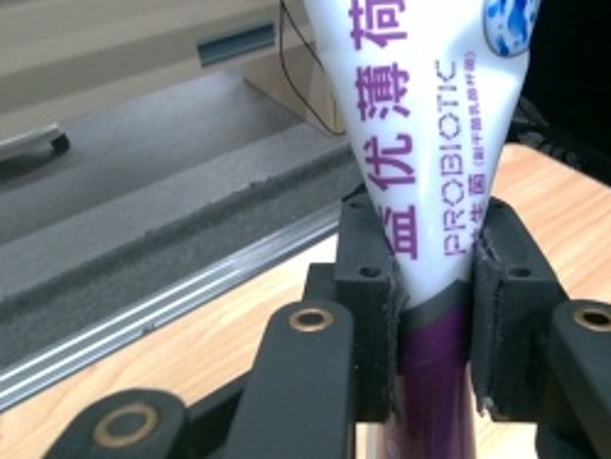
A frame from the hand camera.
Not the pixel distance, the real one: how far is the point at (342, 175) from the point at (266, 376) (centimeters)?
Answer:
Somewhere around 150.5 centimeters.
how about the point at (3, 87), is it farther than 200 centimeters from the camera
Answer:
No.
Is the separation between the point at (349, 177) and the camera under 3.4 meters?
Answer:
Yes.
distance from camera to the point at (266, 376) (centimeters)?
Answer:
Approximately 6.3 centimeters.
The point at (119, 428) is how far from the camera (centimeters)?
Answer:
Its depth is about 6.2 centimeters.
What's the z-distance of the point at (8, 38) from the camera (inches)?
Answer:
Roughly 43.3 inches from the viewpoint.
